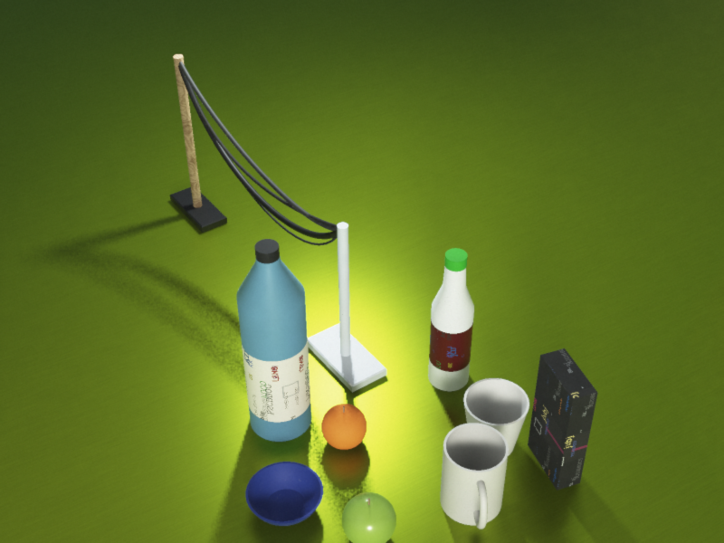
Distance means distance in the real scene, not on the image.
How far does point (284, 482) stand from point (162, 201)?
0.712 m

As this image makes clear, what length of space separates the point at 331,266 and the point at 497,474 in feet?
1.884

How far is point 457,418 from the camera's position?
57.67 inches

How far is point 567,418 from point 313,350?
442 millimetres

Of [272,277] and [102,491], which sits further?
[102,491]

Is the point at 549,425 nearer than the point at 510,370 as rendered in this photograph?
Yes

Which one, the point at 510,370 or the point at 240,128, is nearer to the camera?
the point at 510,370

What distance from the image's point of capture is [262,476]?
53.37 inches

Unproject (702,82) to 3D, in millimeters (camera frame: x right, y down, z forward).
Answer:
(735, -407, 2214)

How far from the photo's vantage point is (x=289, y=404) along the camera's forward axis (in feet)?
4.567

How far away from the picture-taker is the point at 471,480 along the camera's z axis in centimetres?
126.6

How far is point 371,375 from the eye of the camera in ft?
4.962

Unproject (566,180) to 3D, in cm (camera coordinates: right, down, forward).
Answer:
(38.5, -17.1, 192.9)

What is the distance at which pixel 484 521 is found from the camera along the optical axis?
49.56 inches

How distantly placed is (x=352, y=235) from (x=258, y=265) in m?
0.539

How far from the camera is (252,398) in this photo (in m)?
1.402

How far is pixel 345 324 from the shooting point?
150.2cm

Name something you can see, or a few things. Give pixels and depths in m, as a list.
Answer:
- bottle (452, 327): 1.427 m
- bowl (284, 493): 1.358 m
